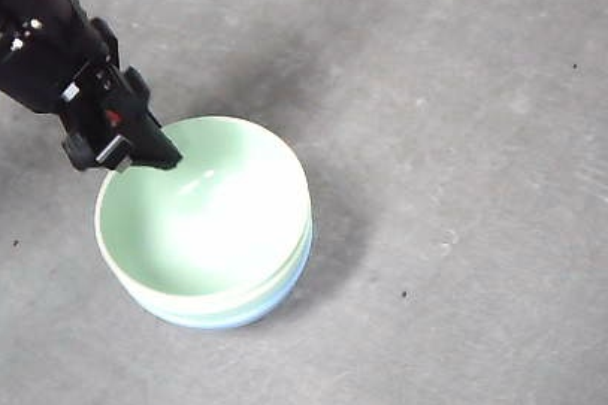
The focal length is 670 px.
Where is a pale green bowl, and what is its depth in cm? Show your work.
Position in the image: (197, 236)
Endpoints: (127, 287), (290, 150)
Span in pixels = √((290 − 127)² + (287 − 150)²) = 213 px
True span ≈ 13.7 cm
Distance = focal length × true span ÷ span in pixels = 670 × 13.7 ÷ 213 = 43.1 cm
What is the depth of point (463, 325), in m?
0.455
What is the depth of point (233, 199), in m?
0.480
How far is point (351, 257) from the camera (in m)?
0.485
